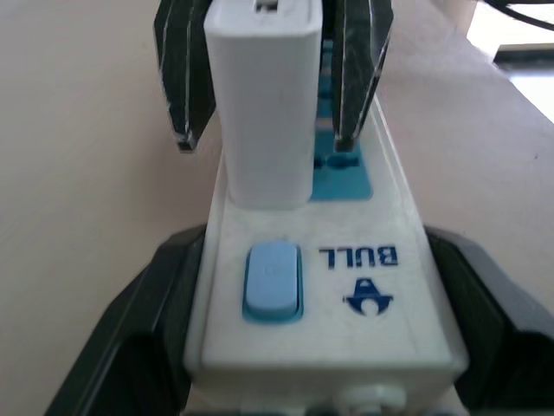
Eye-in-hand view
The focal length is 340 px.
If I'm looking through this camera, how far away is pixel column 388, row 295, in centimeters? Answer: Approximately 7.4 cm.
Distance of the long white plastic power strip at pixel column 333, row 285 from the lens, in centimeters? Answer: Around 7.6 cm.
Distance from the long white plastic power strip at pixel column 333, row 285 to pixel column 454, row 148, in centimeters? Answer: 12.1 cm
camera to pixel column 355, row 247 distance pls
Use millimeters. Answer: 83 mm.
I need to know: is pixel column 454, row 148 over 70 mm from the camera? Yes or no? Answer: Yes
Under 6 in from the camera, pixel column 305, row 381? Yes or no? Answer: Yes
